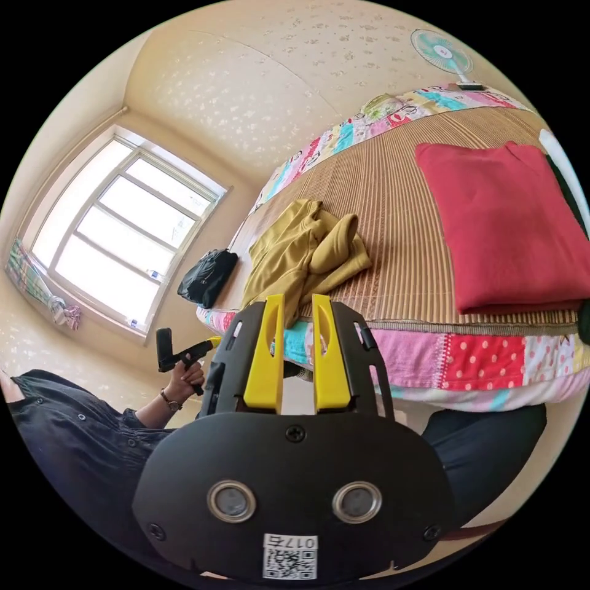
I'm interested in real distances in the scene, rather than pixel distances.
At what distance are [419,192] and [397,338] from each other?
34.6 centimetres

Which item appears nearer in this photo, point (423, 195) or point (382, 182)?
point (423, 195)

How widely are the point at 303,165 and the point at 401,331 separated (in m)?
1.351

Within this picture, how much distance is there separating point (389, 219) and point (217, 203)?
2072 mm

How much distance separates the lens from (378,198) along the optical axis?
0.380 meters

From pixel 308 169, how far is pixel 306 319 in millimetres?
1052

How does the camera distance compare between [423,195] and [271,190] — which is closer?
[423,195]

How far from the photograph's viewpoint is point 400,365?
21.2 centimetres

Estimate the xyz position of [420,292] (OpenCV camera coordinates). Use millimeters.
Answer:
(199, -14, 224)

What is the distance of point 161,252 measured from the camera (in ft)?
5.281

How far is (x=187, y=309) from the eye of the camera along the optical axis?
1.609m

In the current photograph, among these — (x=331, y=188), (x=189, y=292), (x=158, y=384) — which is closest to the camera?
(x=331, y=188)

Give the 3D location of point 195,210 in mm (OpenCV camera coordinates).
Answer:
(-1263, -1176, 1850)

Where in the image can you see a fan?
[439,52]

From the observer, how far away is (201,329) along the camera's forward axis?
1.714 m

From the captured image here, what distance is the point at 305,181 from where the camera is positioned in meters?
0.813

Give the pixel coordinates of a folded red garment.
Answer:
[510,227]

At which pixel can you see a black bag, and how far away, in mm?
[206, 276], 918 mm

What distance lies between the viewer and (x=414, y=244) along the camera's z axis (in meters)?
0.260

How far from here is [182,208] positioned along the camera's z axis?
1.715m
